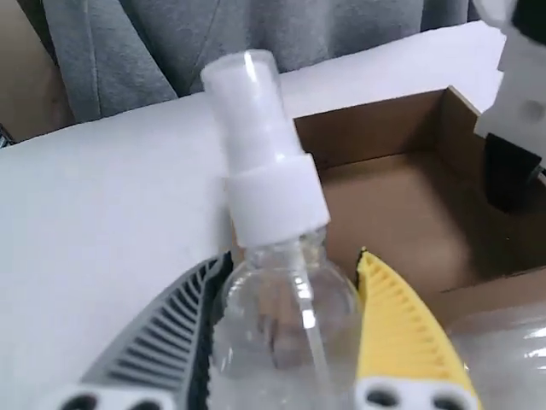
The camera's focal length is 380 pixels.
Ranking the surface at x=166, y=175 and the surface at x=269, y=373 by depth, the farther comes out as the surface at x=166, y=175.
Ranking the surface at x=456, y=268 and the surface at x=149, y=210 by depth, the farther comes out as the surface at x=149, y=210.
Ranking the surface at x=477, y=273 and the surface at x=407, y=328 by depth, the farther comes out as the surface at x=477, y=273.
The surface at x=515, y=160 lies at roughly 0.184 meters from the camera.
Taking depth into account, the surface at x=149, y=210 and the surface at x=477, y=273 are 0.249 meters apart.
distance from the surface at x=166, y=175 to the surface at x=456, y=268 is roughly 0.253 meters
